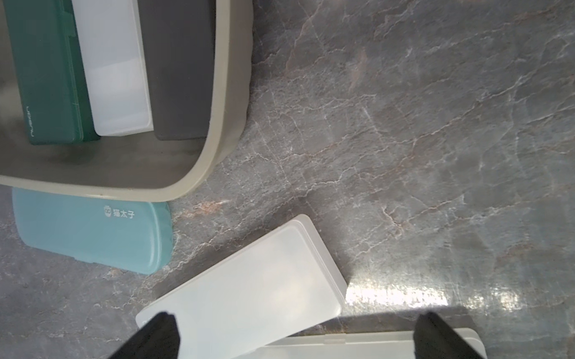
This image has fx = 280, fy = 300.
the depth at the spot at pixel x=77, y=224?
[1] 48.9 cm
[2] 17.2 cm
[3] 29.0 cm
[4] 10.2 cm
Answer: [3] 29.0 cm
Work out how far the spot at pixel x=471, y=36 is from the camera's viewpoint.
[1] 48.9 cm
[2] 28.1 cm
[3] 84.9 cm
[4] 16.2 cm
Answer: [4] 16.2 cm
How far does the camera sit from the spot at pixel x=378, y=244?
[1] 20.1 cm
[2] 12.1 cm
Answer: [1] 20.1 cm
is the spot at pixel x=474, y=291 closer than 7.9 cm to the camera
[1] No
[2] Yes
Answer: [1] No
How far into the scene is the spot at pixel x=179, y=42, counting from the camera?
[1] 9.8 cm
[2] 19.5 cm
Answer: [2] 19.5 cm
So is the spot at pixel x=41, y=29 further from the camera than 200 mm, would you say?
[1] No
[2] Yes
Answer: [2] Yes
